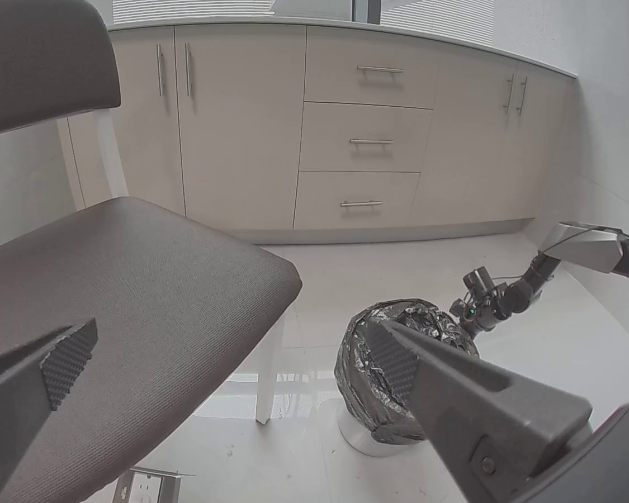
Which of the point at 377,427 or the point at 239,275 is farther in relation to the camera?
the point at 377,427

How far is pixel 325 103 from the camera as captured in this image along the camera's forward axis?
0.793m

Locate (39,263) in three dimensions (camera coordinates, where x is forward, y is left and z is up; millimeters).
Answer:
(260, 332, -36)

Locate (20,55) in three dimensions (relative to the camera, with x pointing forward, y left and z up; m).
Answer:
(0.187, 0.373, 0.243)

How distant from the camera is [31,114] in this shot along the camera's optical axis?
0.237 meters

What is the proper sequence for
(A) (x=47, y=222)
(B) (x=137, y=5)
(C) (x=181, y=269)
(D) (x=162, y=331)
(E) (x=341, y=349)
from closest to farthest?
1. (D) (x=162, y=331)
2. (C) (x=181, y=269)
3. (E) (x=341, y=349)
4. (A) (x=47, y=222)
5. (B) (x=137, y=5)

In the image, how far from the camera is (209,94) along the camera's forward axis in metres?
0.693

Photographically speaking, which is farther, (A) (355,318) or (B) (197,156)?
(B) (197,156)

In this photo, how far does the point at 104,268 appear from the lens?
284 millimetres

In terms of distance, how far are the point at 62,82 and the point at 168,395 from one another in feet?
1.411

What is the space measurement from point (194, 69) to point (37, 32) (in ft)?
1.622

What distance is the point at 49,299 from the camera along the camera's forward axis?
0.228 metres

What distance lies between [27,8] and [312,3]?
1209 mm

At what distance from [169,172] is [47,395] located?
0.884 metres

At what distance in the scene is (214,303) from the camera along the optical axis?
0.931ft

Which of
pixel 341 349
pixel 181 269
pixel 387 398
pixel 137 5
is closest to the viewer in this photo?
pixel 181 269

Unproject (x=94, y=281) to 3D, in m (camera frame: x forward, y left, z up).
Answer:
(0.265, 0.238, -0.046)

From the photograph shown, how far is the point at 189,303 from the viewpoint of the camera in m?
0.275

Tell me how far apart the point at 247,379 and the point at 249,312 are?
478 mm

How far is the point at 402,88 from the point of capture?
818mm

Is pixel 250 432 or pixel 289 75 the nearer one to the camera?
pixel 250 432

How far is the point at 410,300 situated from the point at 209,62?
76.7 centimetres

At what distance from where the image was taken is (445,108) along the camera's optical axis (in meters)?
0.895
